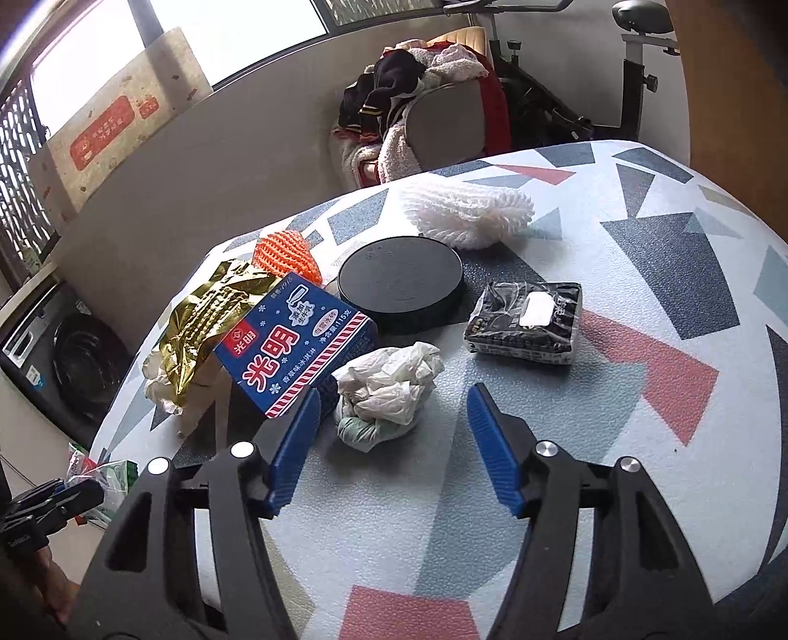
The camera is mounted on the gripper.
Do you think the black disc at [406, 283] or the blue carton at [299, 334] is closer to the camera?
the blue carton
Estimate the black disc at [406, 283]'s real width, not how big it looks in the image. Roughly is fine.
3 in
So how far away from us is the gold foil wrapper at [212, 309] in this picture? Roughly is fine.
8 in
